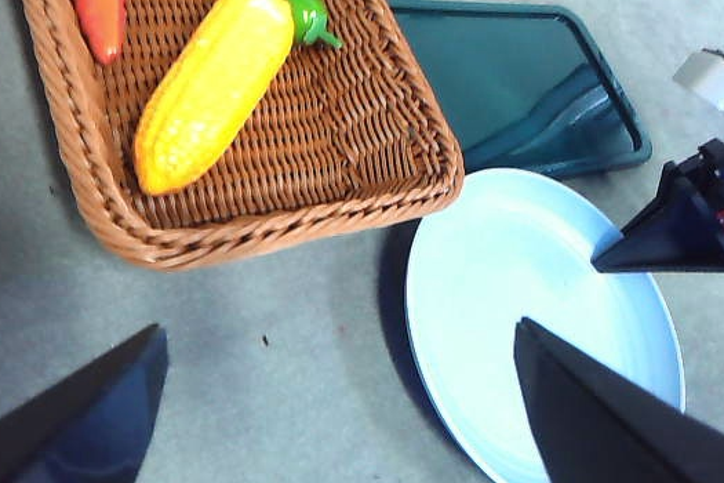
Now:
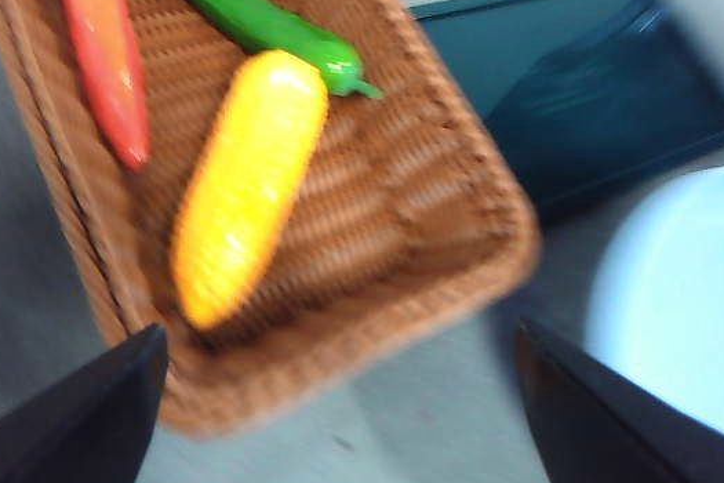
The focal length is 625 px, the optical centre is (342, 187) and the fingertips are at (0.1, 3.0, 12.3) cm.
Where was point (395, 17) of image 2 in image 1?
out of view
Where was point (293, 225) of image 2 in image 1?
[246, 144]
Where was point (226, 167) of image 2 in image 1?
[200, 65]
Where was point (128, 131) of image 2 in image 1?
[107, 30]
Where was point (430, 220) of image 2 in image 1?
[369, 160]
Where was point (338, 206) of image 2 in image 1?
[289, 138]
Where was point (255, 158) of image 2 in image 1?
[228, 60]
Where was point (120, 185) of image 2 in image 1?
[92, 75]
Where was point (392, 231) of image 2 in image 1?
[333, 166]
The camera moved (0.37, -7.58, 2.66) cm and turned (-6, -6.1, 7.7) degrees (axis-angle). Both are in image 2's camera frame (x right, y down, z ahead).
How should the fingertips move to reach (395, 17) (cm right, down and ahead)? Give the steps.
Match in image 1: out of view, so can't triangulate
Depth by eye ≈ 33.8 cm
Right of the camera = (x - centre x) · depth / focal length = (395 - 342) · 33.8 / 625 = 2.9 cm
Down from the camera = (y - centre y) · depth / focal length = (17 - 187) · 33.8 / 625 = -9.2 cm
Offset = (right, down, depth) - fingertips = (2.9, -9.2, 33.8) - (0.1, 3.0, 12.3) = (2.8, -12.2, 21.5) cm
Is that point where the fingertips would close? no
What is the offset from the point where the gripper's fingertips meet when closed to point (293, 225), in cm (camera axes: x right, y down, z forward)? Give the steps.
Match in image 1: (246, 144)
Lens distortion: small
With the camera's turn undone = (246, 144) rotated by (6, 6.1, -7.7) degrees = (303, 87)
Shift in y = 87 - 225 = -138 px
Pixels from centre = 87 - 187 = -100 px
Depth = (focal length · move down - pixels from centre · move ahead) / shift = (625 · (-7.58) - (-100) · 2.66) / (-138) = (-4737.5 - (-266)) / (-138) = -4471.5 / (-138) = 32.4 cm
Right of the camera = (x - centre x) · depth / focal length = (293 - 342) · 32.4 / 625 = -2.5 cm
Down from the camera = (y - centre y) · depth / focal length = (225 - 187) · 32.4 / 625 = 2.0 cm
Offset = (right, down, depth) - fingertips = (-2.5, 2.0, 32.4) - (0.1, 3.0, 12.3) = (-2.6, -1.0, 20.1) cm
Is that point where the fingertips would close? no
